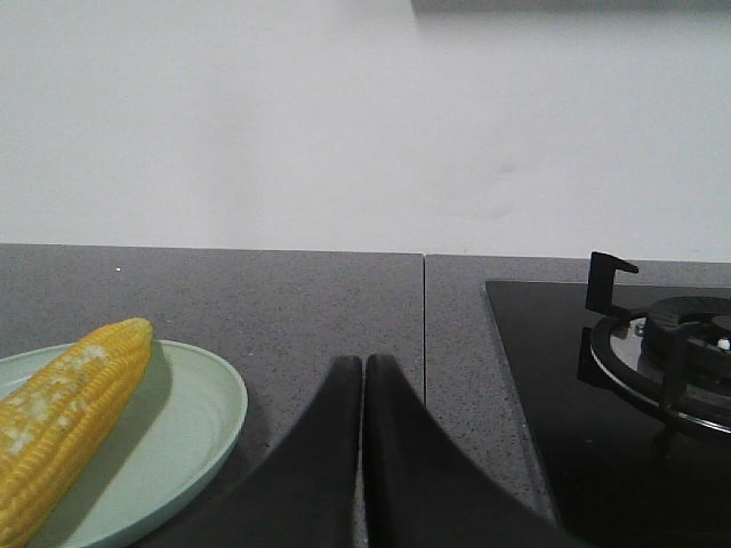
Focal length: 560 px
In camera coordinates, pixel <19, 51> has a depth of 0.648 m.
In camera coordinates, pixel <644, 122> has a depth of 0.608 m.
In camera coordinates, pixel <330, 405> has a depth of 0.093 m.
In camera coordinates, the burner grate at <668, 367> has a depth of 0.350 m.
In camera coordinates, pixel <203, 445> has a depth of 0.308 m.
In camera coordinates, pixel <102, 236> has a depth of 0.707 m.
